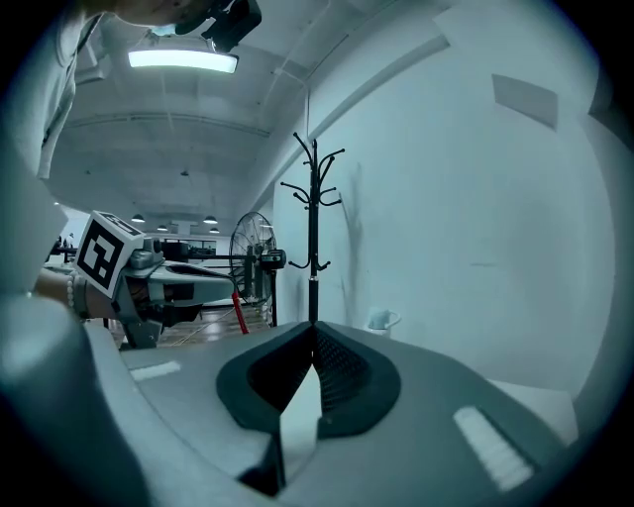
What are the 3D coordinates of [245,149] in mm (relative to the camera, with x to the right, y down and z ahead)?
(-1524, -2226, 2786)

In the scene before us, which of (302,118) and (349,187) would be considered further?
(302,118)

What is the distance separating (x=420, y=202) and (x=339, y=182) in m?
0.518

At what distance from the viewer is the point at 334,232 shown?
91.0 centimetres

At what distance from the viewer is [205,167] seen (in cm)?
315.2

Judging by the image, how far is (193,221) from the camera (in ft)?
13.813

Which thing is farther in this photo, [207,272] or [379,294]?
[379,294]

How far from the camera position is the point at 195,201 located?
420.6 centimetres

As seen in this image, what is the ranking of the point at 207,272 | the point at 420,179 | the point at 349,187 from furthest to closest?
1. the point at 349,187
2. the point at 420,179
3. the point at 207,272

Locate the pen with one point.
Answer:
[238, 313]

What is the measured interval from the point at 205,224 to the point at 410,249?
18.456 ft

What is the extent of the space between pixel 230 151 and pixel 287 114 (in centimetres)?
188.7

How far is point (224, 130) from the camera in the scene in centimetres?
217.1

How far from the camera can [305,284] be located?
118.0cm

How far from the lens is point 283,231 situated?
1.618 metres

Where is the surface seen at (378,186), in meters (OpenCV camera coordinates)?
(0.308, -0.297, 0.647)

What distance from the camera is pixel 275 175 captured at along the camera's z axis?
184.4 cm

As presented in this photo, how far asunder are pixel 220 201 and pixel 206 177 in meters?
1.032
